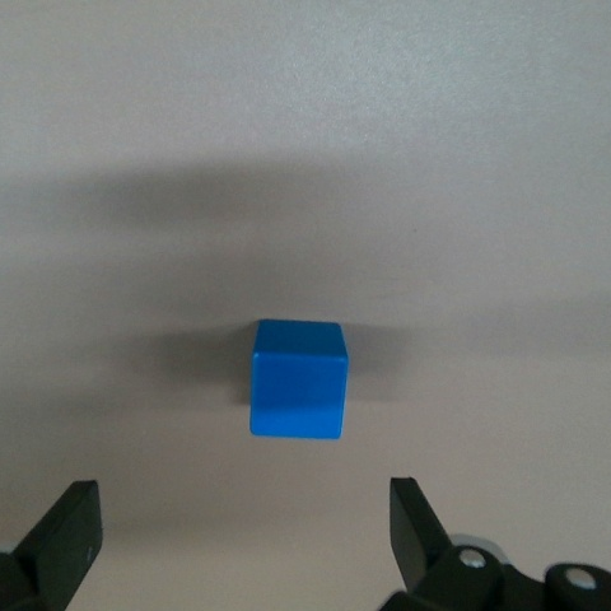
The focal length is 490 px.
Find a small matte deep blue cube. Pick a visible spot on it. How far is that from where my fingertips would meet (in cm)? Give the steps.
Where the fingertips would meet: pixel (245, 486), depth ≈ 16.4 cm
Small matte deep blue cube: pixel (298, 357), depth ≈ 25.5 cm
Forward = object depth − fingertip depth = 25.5 − 16.4 = 9.1 cm
Right of the fingertips ≈ 2.1 cm
Down from the fingertips ≈ -3.4 cm
Total distance = √(forward² + right² + down²) = √(9.1² + 2.1² + (-3.4)²) = 9.9 cm
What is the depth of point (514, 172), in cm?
26.3
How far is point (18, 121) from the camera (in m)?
0.264
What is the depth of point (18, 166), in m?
0.272
